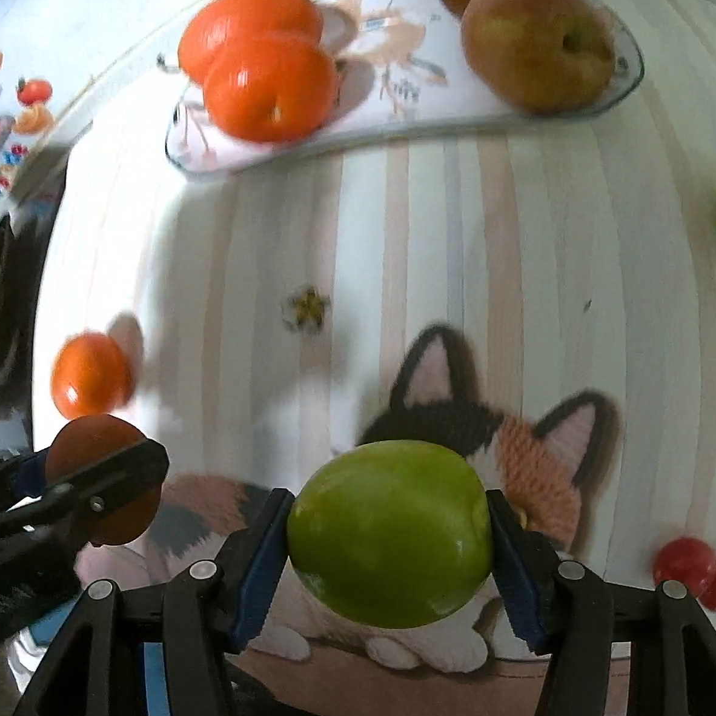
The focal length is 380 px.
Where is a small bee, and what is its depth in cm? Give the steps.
Position in the image: (305, 309)
Opposite edges: (297, 331), (312, 286)
Size in pixels = sqrt((312 - 297)**2 + (331 - 286)**2) = 47 px
Actual size ~ 2.2 cm
Depth = focal length * actual size / size in pixels = 380 * 2.2 / 47 = 17.8 cm
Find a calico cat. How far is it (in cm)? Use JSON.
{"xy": [547, 465], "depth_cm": 13.5}
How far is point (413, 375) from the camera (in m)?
0.150
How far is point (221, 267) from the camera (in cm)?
18.0
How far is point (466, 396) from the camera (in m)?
0.144
